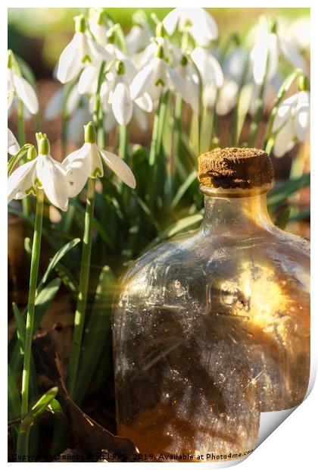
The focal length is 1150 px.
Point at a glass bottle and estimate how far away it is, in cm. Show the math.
Location: (215, 321)
Endpoints: (179, 453), (260, 151)
Size in pixels = √((260 - 179)² + (453 - 151)²) = 313 px
Physical size ≈ 11.7 cm
Depth = focal length · physical size / size in pixels = 1150 · 11.7 / 313 = 43.0 cm
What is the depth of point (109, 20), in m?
0.464
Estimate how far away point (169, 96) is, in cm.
47.8
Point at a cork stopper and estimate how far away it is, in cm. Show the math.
Location: (235, 168)
Endpoints: (197, 168), (272, 168)
Size in pixels = 272 - 197 = 75 px
Physical size ≈ 2.8 cm
Depth = focal length · physical size / size in pixels = 1150 · 2.8 / 75 = 42.9 cm
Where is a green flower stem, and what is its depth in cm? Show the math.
Location: (32, 303)
Endpoints: (23, 415), (39, 189)
Size in pixels = √((39 - 23)² + (415 - 189)²) = 227 px
Physical size ≈ 8.5 cm
Depth = focal length · physical size / size in pixels = 1150 · 8.5 / 227 = 43.1 cm
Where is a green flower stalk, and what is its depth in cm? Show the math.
Location: (82, 275)
Endpoints: (70, 396), (91, 123)
Size in pixels = √((91 - 70)² + (396 - 123)²) = 274 px
Physical size ≈ 10.6 cm
Depth = focal length · physical size / size in pixels = 1150 · 10.6 / 274 = 44.5 cm
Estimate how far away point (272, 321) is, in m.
0.423
